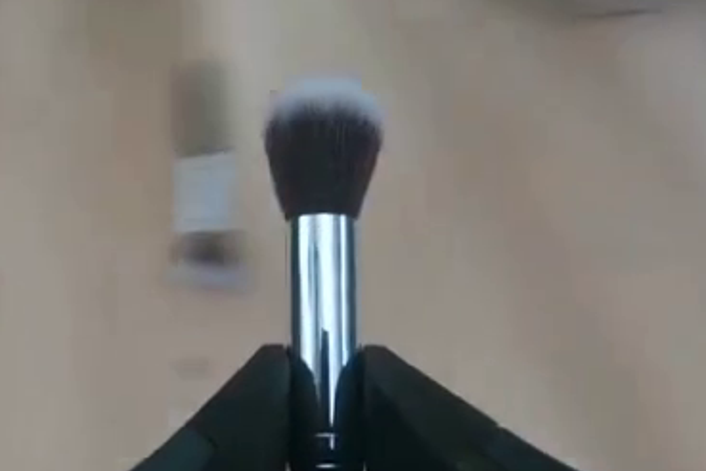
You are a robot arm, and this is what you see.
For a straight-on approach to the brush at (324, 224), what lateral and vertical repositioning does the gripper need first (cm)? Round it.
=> left by 0 and up by 3
